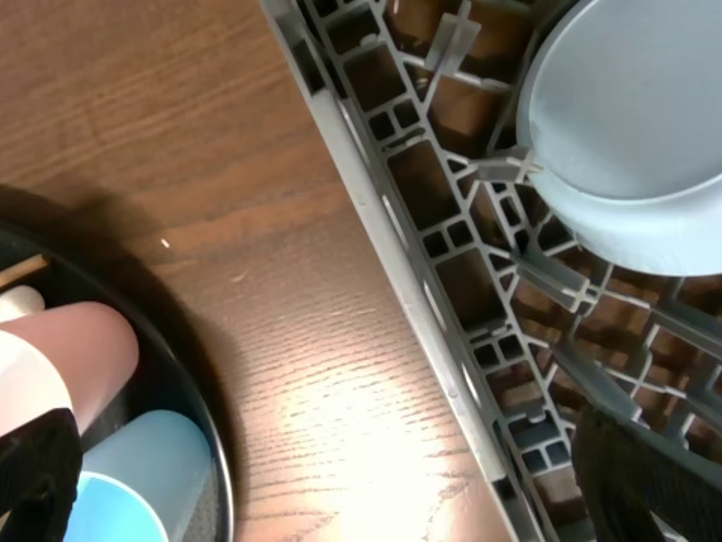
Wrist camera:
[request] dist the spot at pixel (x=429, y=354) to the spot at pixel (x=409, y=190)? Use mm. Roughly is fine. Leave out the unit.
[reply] 111
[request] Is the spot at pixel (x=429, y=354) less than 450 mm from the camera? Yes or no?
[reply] yes
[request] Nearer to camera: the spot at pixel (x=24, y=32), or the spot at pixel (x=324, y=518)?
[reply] spot at pixel (x=24, y=32)
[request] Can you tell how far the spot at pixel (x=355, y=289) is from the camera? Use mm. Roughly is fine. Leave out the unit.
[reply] 282
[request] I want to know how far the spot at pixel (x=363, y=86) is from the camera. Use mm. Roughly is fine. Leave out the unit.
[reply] 253
